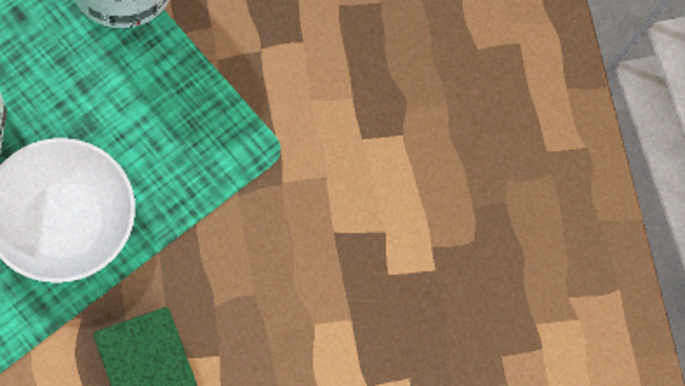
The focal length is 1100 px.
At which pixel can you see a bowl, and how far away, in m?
(58, 211), 0.832 m

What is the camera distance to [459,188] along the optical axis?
888 millimetres

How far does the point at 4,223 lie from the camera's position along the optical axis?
2.664ft

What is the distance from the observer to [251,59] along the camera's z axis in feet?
2.960

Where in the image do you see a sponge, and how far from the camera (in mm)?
(152, 379), 766 mm

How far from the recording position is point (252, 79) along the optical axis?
0.897 m

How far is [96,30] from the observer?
892mm
